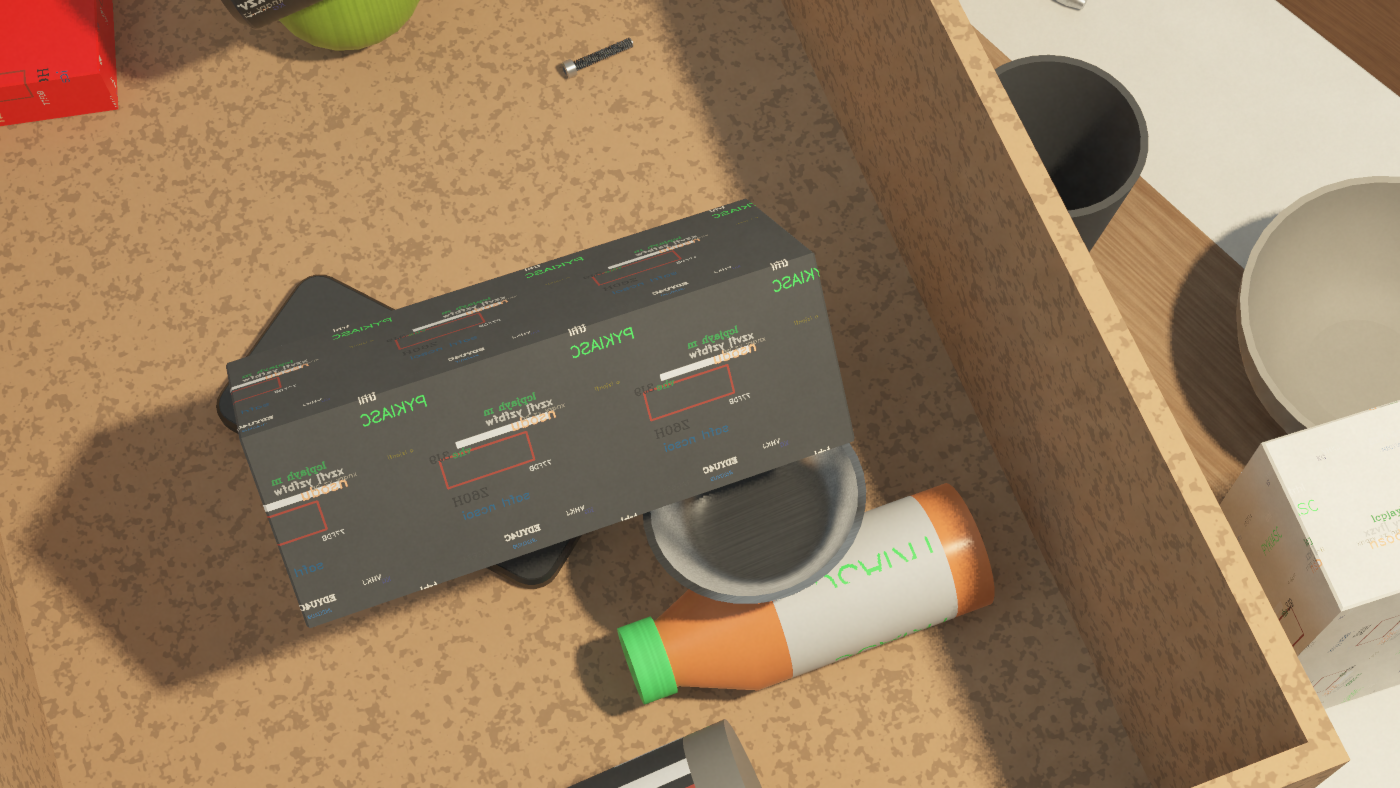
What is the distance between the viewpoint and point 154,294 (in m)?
0.818

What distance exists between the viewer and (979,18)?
875mm

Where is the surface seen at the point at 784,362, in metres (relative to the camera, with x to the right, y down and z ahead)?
(0.029, -0.011, 0.662)

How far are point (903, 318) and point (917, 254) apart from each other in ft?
0.095

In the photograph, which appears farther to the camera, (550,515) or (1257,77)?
(1257,77)

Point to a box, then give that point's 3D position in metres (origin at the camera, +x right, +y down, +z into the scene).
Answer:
(538, 406), at (-0.053, 0.004, 0.642)

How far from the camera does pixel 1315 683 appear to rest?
2.249ft

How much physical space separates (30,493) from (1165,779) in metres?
0.454

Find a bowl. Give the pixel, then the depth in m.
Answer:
(763, 529), 0.722 m

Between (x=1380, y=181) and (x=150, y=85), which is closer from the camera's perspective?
(x=1380, y=181)

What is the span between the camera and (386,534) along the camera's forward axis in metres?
0.642

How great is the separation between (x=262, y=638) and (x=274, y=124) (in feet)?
0.762

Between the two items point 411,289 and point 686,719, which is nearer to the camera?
point 686,719

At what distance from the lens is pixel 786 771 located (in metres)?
0.735

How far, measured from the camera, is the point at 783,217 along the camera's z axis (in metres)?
0.831

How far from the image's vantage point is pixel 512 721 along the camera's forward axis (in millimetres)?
744

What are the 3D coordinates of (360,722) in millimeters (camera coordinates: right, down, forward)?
(-129, 125, 744)

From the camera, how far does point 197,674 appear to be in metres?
0.752

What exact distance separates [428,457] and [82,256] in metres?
0.267
